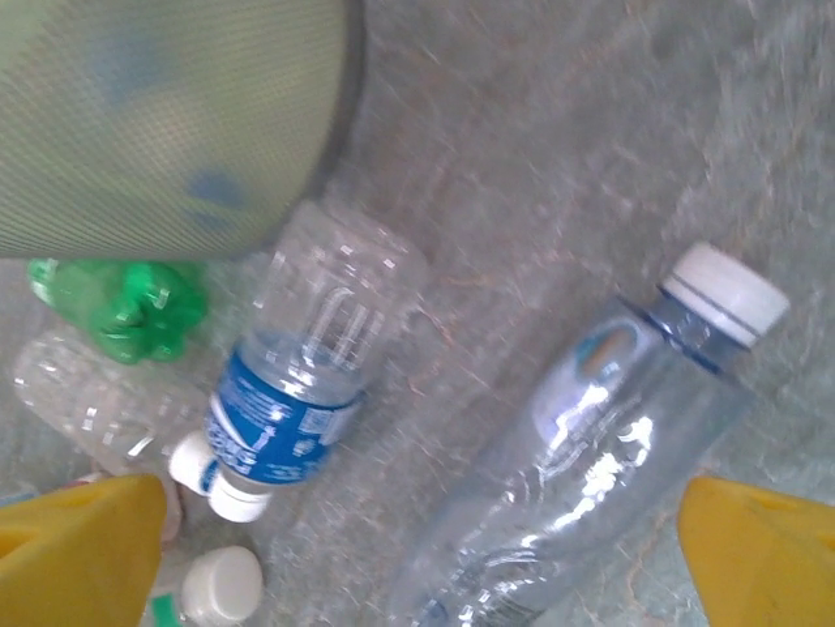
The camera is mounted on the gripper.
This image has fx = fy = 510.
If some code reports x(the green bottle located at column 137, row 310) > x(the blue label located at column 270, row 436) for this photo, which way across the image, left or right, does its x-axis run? left
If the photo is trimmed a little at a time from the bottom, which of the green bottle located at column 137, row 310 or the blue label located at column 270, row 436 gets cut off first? the blue label
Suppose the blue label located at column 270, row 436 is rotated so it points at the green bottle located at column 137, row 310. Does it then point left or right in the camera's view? left
